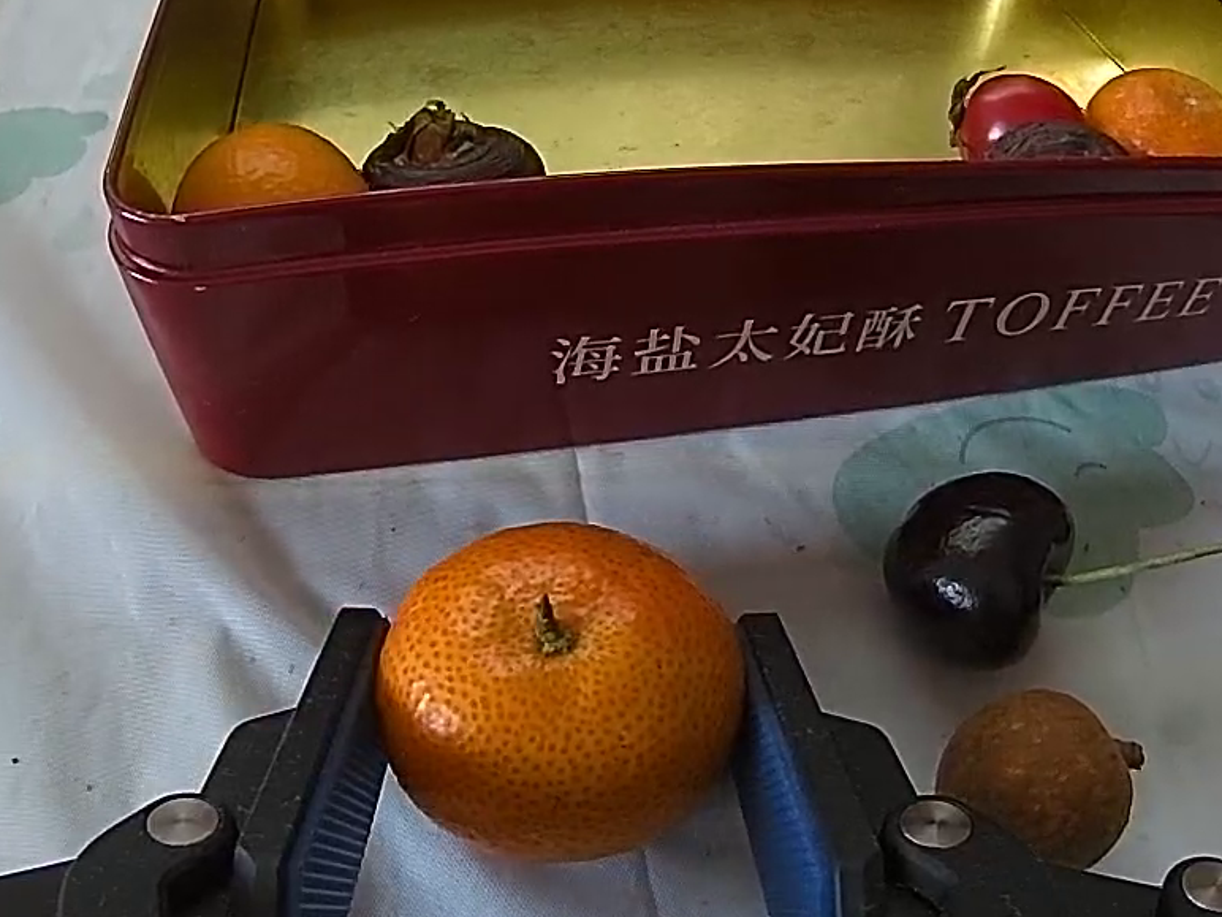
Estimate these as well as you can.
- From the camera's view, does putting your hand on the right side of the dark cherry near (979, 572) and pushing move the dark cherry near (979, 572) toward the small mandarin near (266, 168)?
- Yes.
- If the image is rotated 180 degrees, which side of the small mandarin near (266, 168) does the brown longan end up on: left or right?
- Left.
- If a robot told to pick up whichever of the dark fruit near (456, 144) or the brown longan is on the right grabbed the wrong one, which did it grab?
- The dark fruit.
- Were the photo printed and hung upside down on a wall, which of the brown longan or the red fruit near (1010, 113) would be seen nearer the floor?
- The red fruit.
